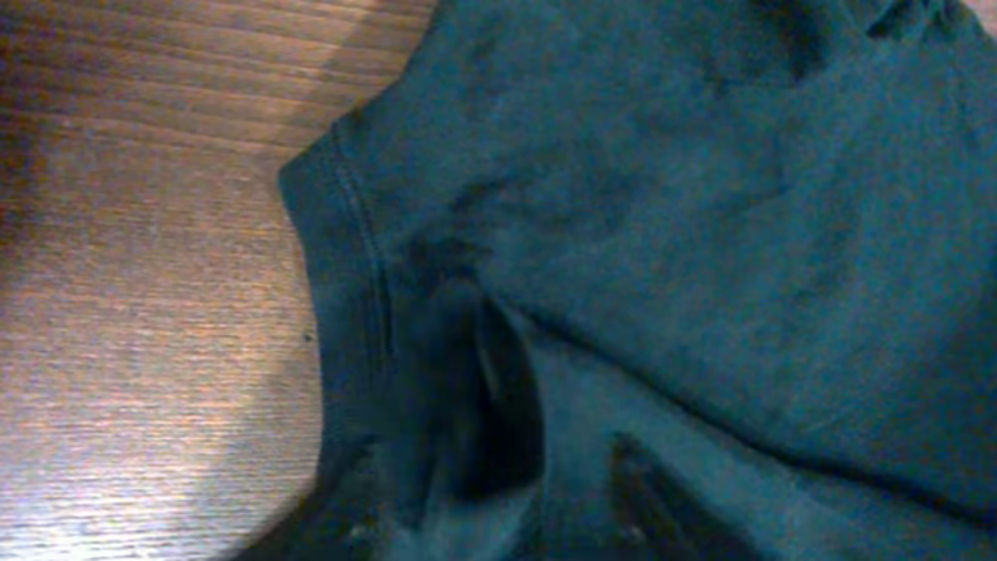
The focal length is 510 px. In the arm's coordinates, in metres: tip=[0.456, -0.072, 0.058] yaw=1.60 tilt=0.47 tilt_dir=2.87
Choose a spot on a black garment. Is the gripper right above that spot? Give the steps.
Black garment: at (645, 220)
Spot straight below the gripper: (466, 389)
Error right in the picture ~ 0.059 m
Error up in the picture ~ 0.053 m
Picture right, in the arm's axes = (cos(yaw), sin(yaw)) = (cos(1.60), sin(1.60)) = (-0.029, 1.000)
Picture up, in the arm's axes = (-sin(yaw), cos(yaw)) = (-1.000, -0.029)
Move = error right * picture right + error up * picture up = 0.059 * (-0.029, 1.000) + 0.053 * (-1.000, -0.029) = (-0.055, 0.057) m
Target = tip + move = (0.456, -0.072) + (-0.055, 0.057) = (0.401, -0.015) m
Distance to move = sqrt((-0.055)**2 + 0.057**2) = 0.079 m
Lined up (within 0.02 m)? 0.079 >= 0.02, so no
